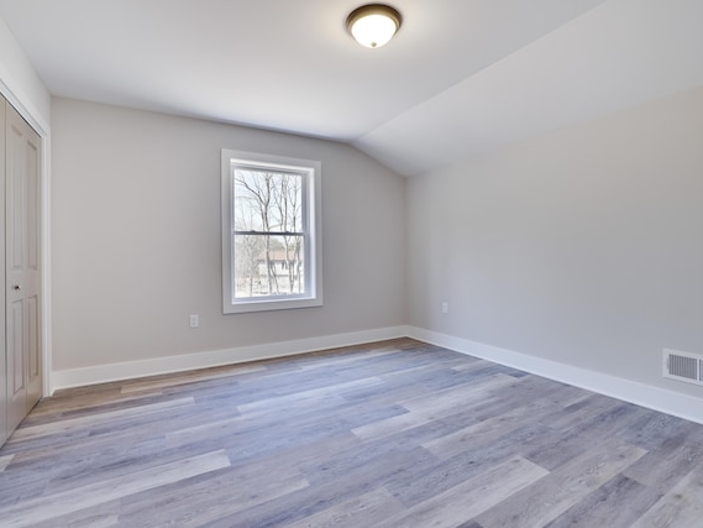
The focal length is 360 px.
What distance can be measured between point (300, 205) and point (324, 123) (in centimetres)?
96

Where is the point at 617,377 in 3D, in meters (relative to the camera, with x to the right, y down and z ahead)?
(1.99, 0.85, 2.70)

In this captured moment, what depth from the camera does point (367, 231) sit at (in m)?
4.43

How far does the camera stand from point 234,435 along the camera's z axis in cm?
217

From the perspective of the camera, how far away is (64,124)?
295cm

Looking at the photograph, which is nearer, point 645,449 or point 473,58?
point 645,449

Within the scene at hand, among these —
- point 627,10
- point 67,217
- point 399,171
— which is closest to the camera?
point 627,10

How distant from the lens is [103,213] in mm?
3089

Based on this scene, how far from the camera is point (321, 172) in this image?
4.10 meters

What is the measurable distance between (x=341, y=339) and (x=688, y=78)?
3.63 meters

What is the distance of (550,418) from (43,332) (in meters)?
3.71

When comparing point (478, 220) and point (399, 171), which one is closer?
point (478, 220)

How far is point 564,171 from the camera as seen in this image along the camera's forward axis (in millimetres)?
3020

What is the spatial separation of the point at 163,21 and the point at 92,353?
263 cm

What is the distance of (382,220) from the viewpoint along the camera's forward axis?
455 centimetres

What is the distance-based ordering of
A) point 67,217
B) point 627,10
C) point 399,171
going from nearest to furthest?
point 627,10, point 67,217, point 399,171

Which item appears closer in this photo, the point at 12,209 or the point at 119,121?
the point at 12,209

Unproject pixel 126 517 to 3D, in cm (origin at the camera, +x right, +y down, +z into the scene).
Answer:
(-93, 105, 148)

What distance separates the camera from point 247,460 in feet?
6.25

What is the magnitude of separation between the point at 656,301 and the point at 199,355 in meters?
3.77

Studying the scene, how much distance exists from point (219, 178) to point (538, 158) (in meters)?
3.00

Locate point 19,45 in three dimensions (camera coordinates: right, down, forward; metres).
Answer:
(-2.08, -1.37, 2.24)

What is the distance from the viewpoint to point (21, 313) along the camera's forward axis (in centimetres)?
230
